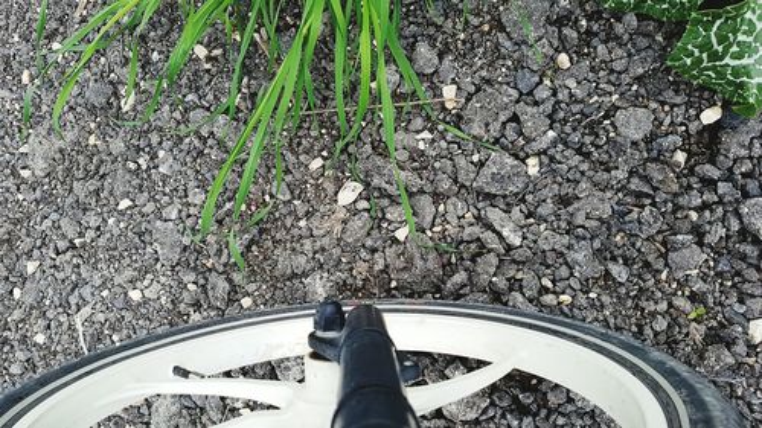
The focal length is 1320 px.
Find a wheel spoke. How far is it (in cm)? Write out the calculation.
Pixel: (220, 389)
Edge pixels: (124, 392), (294, 390)
Size in the image = sqrt((294 - 124)^2 + (392 - 390)^2) = 170 px
Actual size: about 7.6 cm
Depth = focal length * actual size / size in the image = 1320 * 7.6 / 170 = 59.0 cm
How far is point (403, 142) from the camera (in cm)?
65.3
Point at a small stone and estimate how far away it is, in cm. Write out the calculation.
Pixel: (502, 175)
Edge pixels: (474, 180), (526, 172)
Size in the image = sqrt((526 - 474)^2 + (180 - 172)^2) = 53 px
Actual size: about 2.5 cm
Depth = focal length * actual size / size in the image = 1320 * 2.5 / 53 = 62.3 cm
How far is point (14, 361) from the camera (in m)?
0.699
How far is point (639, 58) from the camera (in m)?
0.625
